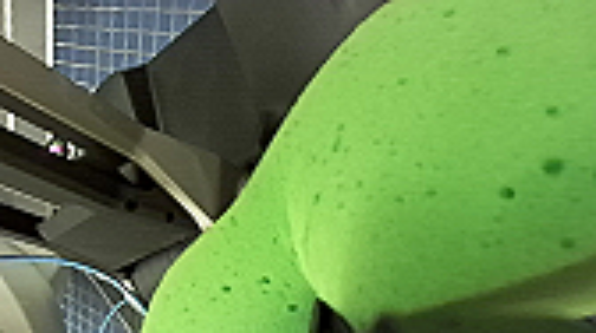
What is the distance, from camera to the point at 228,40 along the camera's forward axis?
0.411 m

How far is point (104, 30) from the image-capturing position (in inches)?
31.32

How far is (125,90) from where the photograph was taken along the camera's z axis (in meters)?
0.457

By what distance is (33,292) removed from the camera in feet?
1.697

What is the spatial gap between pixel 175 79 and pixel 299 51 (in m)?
0.221

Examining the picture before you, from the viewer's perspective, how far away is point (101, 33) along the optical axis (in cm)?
80.1

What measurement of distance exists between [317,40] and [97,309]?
0.955 m

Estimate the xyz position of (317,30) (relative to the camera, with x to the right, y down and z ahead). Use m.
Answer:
(0.029, -0.145, 0.321)

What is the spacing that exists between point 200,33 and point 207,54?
38 mm

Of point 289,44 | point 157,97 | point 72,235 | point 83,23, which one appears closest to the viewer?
point 72,235

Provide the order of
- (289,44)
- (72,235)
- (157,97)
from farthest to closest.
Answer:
(157,97) → (289,44) → (72,235)

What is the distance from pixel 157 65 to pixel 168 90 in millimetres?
51

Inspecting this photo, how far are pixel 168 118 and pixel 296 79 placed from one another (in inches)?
9.04

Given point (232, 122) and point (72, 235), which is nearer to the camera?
point (72, 235)

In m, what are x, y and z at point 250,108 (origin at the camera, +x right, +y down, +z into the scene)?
(-0.050, -0.078, 0.394)

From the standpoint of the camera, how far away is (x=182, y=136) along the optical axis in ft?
1.471

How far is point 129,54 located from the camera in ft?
2.547

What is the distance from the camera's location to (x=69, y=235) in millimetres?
240

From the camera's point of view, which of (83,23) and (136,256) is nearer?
(136,256)

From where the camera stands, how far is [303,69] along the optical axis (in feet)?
1.085

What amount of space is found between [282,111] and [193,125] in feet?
0.525

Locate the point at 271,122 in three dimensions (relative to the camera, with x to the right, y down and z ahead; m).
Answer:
(-0.020, -0.052, 0.342)

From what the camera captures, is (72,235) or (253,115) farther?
(253,115)
